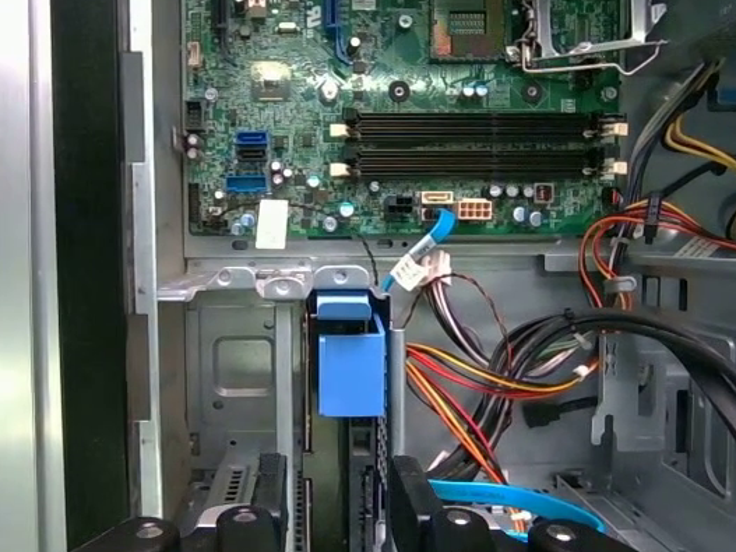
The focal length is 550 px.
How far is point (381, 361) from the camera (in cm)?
17.4
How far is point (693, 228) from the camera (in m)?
0.269
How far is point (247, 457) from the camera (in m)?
0.326
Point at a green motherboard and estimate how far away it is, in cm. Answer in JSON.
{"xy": [291, 62], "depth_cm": 30.7}
